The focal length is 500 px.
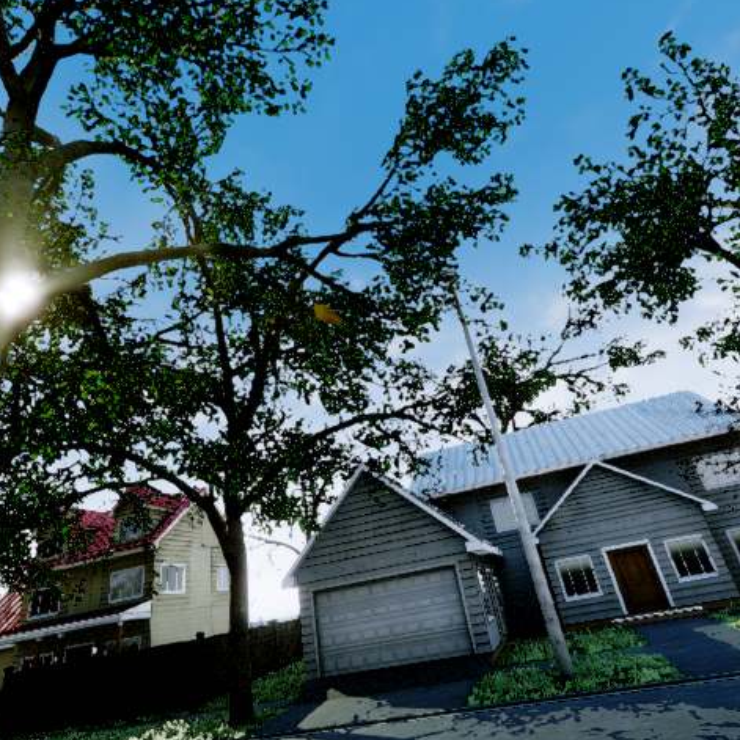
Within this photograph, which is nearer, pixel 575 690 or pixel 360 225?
pixel 575 690

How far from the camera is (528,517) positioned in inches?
952

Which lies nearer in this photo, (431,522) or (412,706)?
(412,706)

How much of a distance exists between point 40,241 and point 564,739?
17454 millimetres

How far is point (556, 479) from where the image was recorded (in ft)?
79.7

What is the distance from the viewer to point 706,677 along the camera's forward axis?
10.7 meters

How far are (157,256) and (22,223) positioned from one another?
2.35m

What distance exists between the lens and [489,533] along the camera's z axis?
24439 millimetres

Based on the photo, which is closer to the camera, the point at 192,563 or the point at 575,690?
the point at 575,690

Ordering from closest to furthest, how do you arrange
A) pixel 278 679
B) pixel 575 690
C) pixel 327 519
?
pixel 575 690 < pixel 327 519 < pixel 278 679

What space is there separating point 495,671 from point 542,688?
8.50ft

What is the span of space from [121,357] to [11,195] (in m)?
5.02

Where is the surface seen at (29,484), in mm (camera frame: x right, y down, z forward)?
(-7884, 2566, 11873)

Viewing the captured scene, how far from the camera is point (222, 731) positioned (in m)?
13.9

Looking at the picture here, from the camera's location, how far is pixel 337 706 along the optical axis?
1442 cm

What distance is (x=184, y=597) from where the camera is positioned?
27575 millimetres

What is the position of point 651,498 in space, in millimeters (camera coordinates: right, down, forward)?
(10860, 4828, 20237)

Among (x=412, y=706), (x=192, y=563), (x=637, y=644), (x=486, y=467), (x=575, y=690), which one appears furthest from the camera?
(x=192, y=563)

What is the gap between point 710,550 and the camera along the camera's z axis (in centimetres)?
1915

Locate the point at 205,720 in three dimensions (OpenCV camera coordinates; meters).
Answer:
(-4.51, 9.40, 14.77)

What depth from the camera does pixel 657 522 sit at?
19.9 metres

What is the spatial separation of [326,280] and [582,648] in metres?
13.3

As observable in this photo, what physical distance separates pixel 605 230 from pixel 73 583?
97.1 ft
